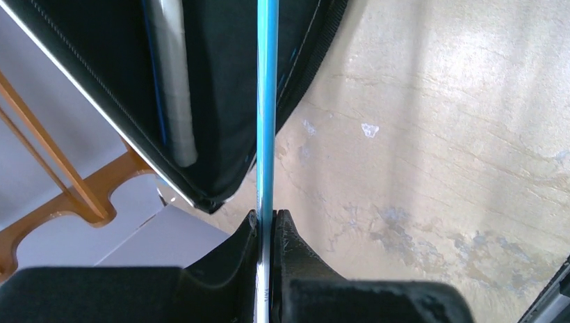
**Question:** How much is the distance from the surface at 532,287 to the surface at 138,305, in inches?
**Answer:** The distance is about 14.9 in.

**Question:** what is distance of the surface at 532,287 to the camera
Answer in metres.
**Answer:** The depth is 0.285 m.

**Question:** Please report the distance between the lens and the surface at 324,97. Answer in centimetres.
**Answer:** It's roughly 29.3 cm from the lens.

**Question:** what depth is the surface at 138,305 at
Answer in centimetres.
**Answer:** About 3.1 cm from the camera.

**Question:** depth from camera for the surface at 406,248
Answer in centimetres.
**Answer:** About 35.4 cm.

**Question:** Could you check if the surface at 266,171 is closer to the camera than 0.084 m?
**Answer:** No

